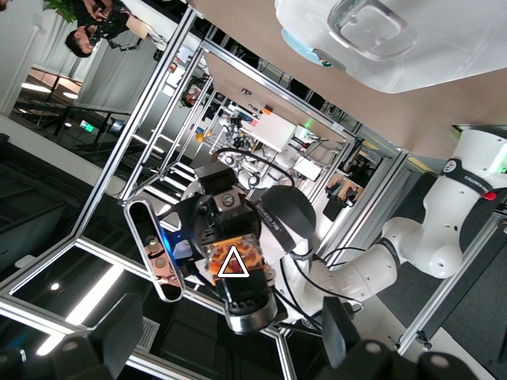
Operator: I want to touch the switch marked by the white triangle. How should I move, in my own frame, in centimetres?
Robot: left: 0.3 centimetres, up: 1.2 centimetres, forward: 3.1 centimetres
